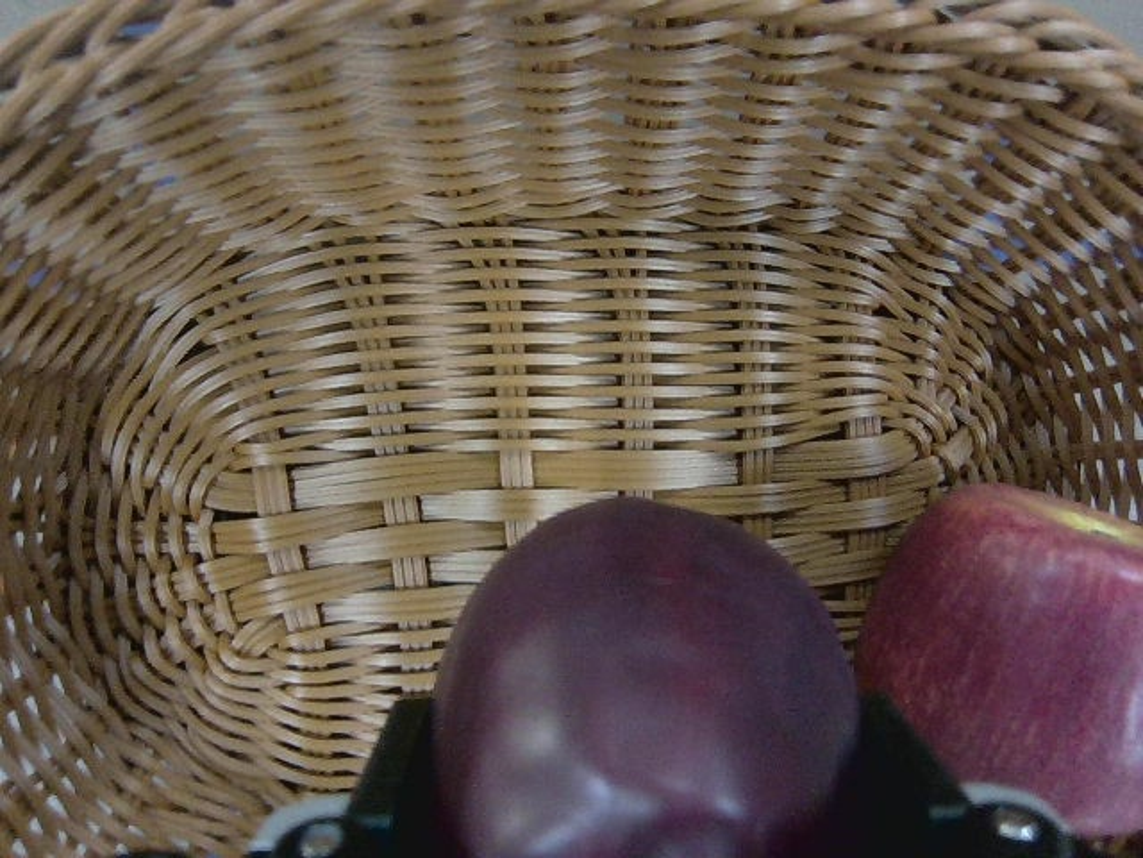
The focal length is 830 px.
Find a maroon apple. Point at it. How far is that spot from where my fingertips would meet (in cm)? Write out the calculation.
Where the fingertips would meet: at (636, 728), depth ≈ 16.0 cm
Maroon apple: at (649, 692), depth ≈ 11.9 cm
Ahead = object depth − fingertip depth = 11.9 − 16.0 = -4.1 cm
Right of the fingertips ≈ -0.1 cm
Down from the fingertips ≈ -2.0 cm
Straight-line distance = √(ahead² + right² + down²) = √((-4.1)² + (-0.1)² + (-2.0)²) = 4.6 cm
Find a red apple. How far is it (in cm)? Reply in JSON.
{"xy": [1002, 635], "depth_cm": 18.1}
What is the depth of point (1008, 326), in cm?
24.2
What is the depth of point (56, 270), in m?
0.180
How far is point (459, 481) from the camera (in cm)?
22.2
